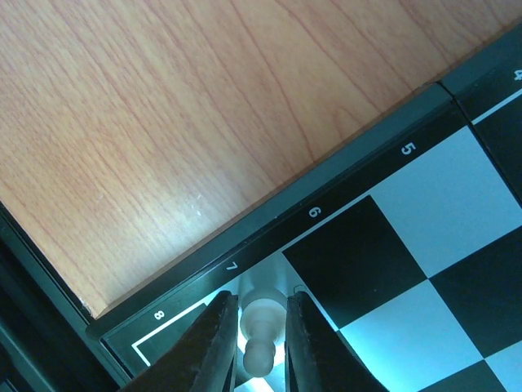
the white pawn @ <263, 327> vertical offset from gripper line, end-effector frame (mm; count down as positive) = +1
